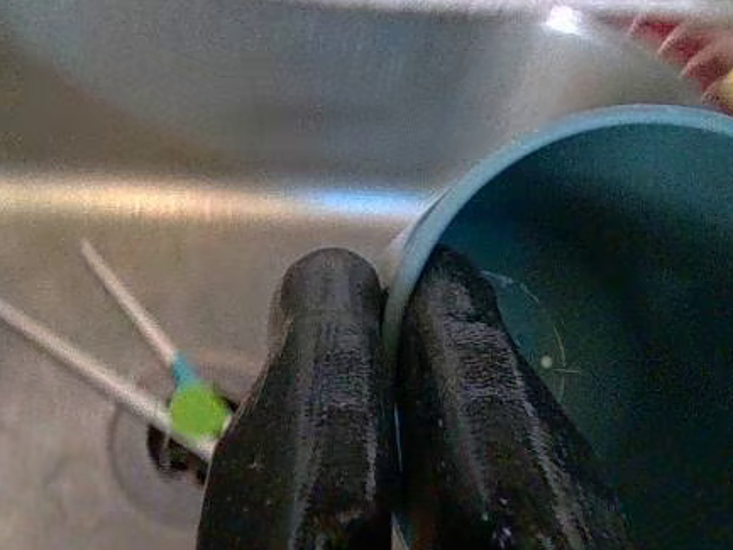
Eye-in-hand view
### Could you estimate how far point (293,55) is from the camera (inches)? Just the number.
12.2

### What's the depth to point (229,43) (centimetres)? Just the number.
30.4

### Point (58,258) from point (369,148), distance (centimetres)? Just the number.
17.0

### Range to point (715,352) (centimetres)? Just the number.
10.9

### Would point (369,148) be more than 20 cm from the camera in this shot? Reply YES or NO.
YES

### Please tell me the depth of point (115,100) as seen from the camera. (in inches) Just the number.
12.7

